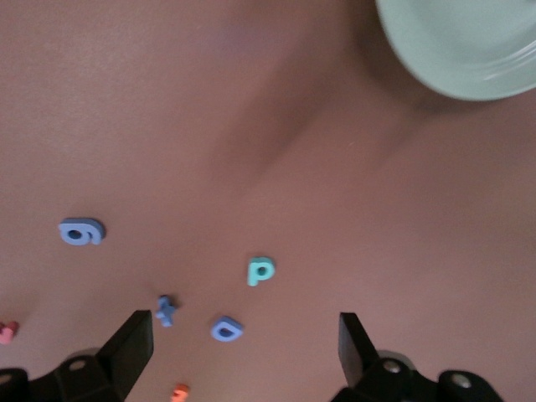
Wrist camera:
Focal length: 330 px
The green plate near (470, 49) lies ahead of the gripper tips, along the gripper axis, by 0.095 m.
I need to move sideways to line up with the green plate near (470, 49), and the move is 0.162 m right.
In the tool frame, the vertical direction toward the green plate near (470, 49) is up.
